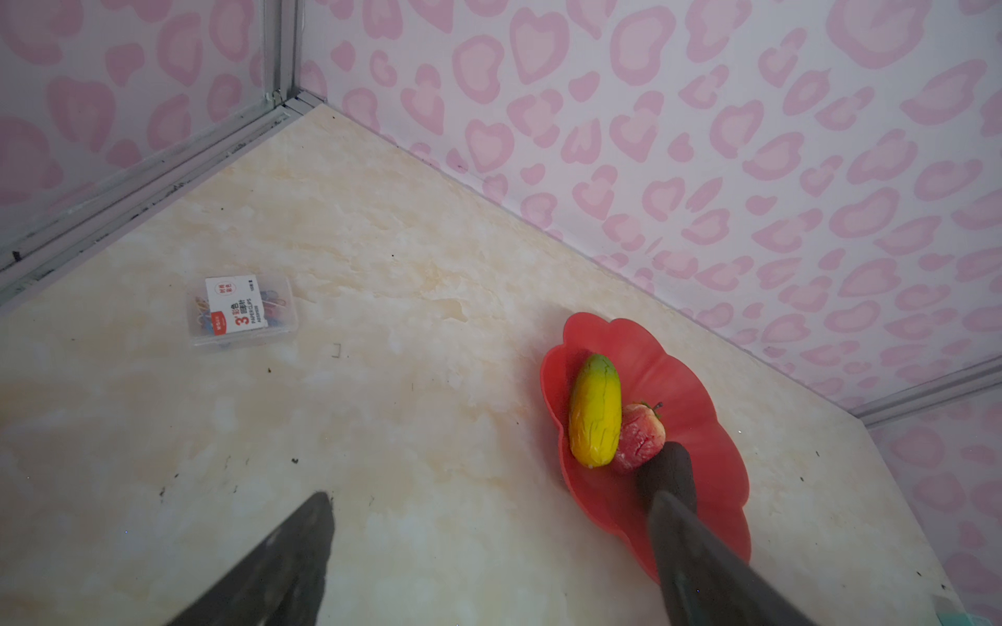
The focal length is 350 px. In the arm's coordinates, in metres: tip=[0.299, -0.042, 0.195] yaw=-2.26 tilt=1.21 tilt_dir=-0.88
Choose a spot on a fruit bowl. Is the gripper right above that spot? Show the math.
Fruit bowl: at (655, 376)
Where the gripper would land: (353, 582)
Offset right in the image: about 0.310 m
Offset up in the image: about 0.198 m
Image right, in the arm's axes = (cos(yaw), sin(yaw)) = (cos(-2.26), sin(-2.26)) = (-0.636, -0.772)
Image up, in the arm's axes = (-sin(yaw), cos(yaw)) = (0.772, -0.636)
Move = offset right * image right + offset up * image up = 0.310 * (-0.636, -0.772) + 0.198 * (0.772, -0.636) = (-0.044, -0.365) m
New position = tip + move = (0.299, -0.042) + (-0.044, -0.365) = (0.255, -0.407) m
Distance to move = sqrt((-0.044)^2 + (-0.365)^2) = 0.368 m
Lined up (within 0.02 m)? 0.368 >= 0.02, so no
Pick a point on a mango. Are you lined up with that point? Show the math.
Mango: at (596, 396)
Where the gripper would land: (353, 582)
Offset right in the image: about 0.186 m
Offset up in the image: about 0.138 m
Image right, in the arm's axes = (cos(yaw), sin(yaw)) = (cos(-2.26), sin(-2.26)) = (-0.636, -0.772)
Image up, in the arm's axes = (-sin(yaw), cos(yaw)) = (0.772, -0.636)
Move = offset right * image right + offset up * image up = 0.186 * (-0.636, -0.772) + 0.138 * (0.772, -0.636) = (-0.012, -0.231) m
New position = tip + move = (0.299, -0.042) + (-0.012, -0.231) = (0.287, -0.273) m
Distance to move = sqrt((-0.012)^2 + (-0.231)^2) = 0.231 m
Lined up (within 0.02 m)? 0.231 >= 0.02, so no
